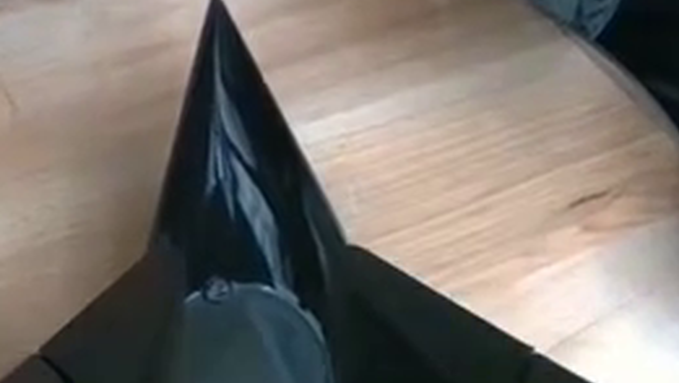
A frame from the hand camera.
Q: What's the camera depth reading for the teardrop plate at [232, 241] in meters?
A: 0.123
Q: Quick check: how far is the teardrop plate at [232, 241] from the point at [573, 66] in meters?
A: 0.090
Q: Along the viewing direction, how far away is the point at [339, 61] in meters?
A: 0.156
